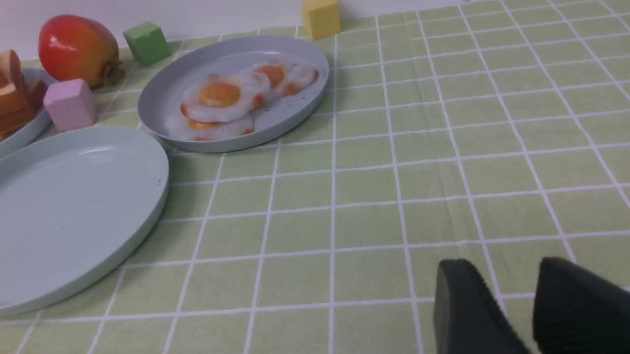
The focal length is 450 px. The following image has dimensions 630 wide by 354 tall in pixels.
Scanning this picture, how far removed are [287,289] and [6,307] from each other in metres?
0.173

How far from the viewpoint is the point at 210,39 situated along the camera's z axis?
0.559m

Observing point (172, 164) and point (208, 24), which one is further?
point (208, 24)

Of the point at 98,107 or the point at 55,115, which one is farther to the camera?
the point at 98,107

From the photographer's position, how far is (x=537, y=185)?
12.22 inches

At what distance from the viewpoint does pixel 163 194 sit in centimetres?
33.1

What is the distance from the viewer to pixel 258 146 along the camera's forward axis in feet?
1.268

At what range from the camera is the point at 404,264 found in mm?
280

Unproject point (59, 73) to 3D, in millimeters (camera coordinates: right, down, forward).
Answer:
(-275, -116, 466)

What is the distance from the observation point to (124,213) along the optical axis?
0.346 meters

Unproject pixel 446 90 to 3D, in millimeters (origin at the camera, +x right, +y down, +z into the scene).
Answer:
(111, -86, 406)

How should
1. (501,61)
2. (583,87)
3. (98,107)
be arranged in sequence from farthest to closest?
(98,107), (501,61), (583,87)

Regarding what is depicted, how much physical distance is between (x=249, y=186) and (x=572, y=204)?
9.02 inches

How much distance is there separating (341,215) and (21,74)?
15.59 inches

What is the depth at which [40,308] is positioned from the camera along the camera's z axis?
11.53 inches

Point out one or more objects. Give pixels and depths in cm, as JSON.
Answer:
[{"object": "empty plate", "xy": [74, 206], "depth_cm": 36.0}, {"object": "fried eggs", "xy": [219, 95], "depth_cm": 41.5}]

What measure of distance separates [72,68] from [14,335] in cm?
28.7

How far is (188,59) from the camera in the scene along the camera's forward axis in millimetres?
488
